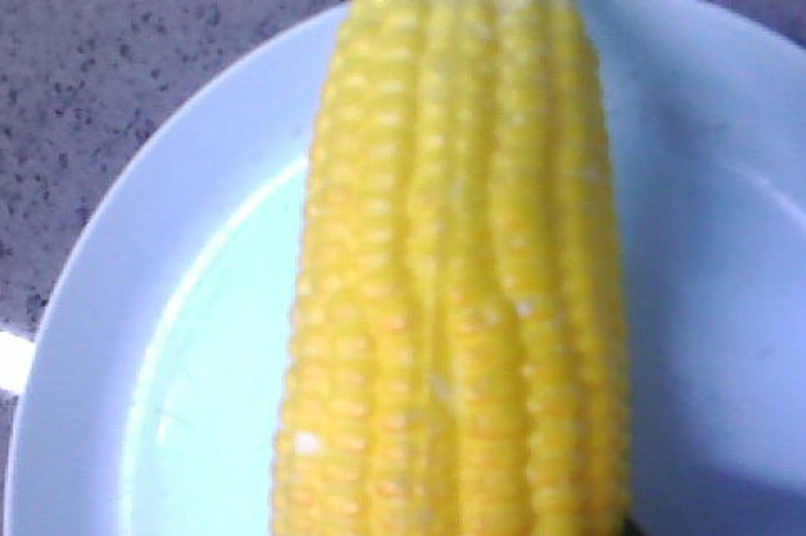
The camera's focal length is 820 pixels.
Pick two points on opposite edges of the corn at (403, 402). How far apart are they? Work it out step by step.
Actual size ≈ 4.3 cm
Edges: (284, 402), (625, 402)
Size in pixels = 625 - 284 = 341 px
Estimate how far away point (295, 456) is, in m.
0.101
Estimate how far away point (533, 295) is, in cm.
9.9
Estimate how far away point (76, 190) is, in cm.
20.2
